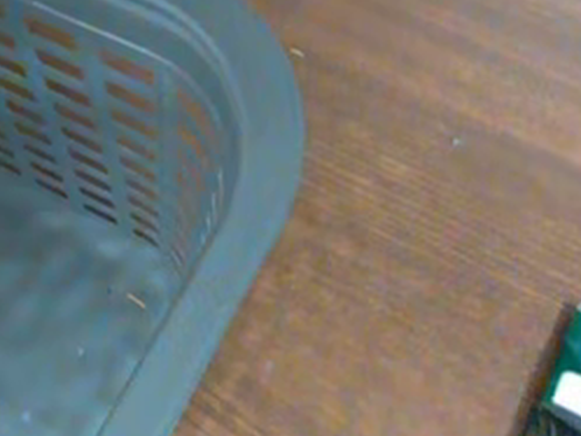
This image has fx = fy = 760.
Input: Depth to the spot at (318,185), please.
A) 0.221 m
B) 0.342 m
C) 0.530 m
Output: C) 0.530 m
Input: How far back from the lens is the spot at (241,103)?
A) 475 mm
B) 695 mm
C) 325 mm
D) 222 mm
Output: D) 222 mm
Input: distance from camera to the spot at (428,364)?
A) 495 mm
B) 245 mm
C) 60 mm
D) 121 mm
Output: A) 495 mm
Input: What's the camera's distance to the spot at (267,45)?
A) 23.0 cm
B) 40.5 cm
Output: A) 23.0 cm
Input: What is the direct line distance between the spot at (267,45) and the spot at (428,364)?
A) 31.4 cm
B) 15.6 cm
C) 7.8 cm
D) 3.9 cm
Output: A) 31.4 cm
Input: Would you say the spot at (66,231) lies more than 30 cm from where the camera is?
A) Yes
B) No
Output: A) Yes
